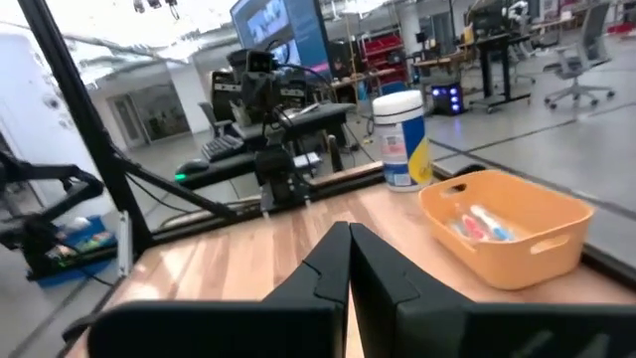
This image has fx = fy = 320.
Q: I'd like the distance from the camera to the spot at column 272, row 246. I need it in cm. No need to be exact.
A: It's about 65 cm away.
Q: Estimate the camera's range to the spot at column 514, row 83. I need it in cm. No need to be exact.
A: The depth is 510 cm.
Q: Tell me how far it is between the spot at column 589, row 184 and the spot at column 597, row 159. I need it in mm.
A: 454 mm
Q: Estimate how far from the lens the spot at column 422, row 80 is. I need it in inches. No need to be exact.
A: About 206 in from the camera.
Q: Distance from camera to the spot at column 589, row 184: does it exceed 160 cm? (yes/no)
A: yes
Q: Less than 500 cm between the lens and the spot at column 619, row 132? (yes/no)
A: yes
